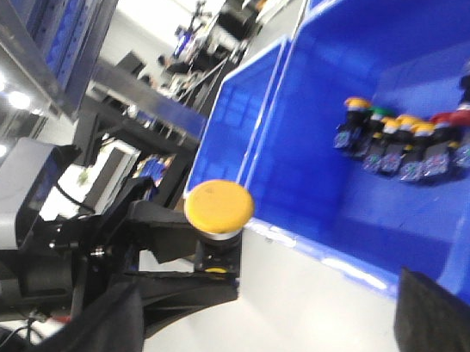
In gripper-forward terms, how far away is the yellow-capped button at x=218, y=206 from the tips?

4.7 inches.

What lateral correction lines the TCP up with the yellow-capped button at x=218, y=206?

Left by 1.1 inches.

